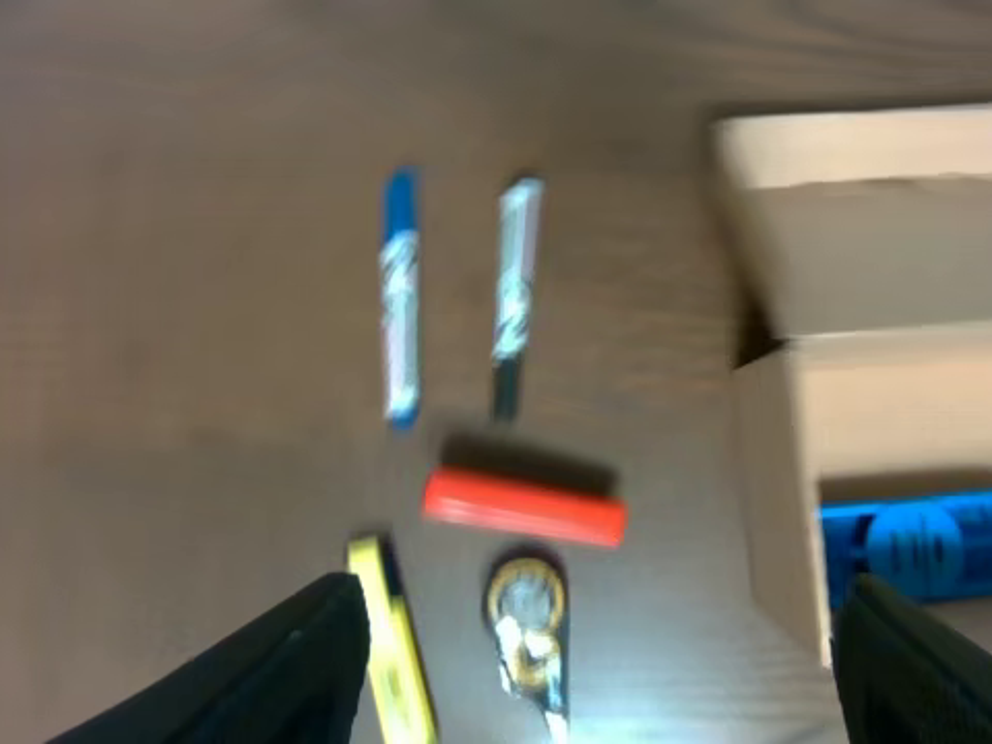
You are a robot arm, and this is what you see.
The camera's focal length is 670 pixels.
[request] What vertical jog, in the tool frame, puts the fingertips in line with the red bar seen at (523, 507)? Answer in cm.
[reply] Move 13.5cm down.
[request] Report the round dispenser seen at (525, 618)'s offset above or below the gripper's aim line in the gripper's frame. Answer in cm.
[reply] It's 20.0cm down in the gripper's frame.
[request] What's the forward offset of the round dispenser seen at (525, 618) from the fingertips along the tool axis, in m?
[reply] About 0.190m, forward only.
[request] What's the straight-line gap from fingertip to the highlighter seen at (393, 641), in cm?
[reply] My estimate: 29.1cm.
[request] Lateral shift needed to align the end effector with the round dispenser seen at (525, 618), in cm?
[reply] 3.7cm to the left or so.
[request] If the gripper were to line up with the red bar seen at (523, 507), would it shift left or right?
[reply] Looks like left.
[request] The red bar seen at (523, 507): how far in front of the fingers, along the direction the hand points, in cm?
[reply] Approximately 20.0cm.
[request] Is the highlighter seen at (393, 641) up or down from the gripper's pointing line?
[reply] Move the gripper down.
